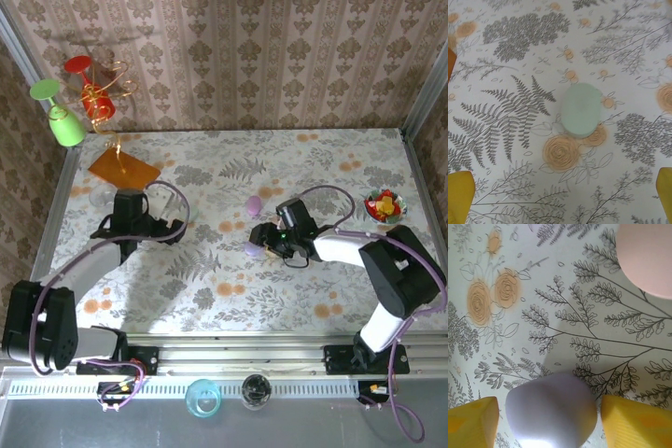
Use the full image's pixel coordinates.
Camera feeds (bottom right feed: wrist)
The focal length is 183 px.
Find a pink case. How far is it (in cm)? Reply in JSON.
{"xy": [658, 256], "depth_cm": 5.4}
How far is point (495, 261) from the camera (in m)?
0.14
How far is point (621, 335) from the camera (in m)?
0.09
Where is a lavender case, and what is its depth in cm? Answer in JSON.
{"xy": [551, 405], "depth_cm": 8.8}
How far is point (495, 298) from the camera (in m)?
0.15
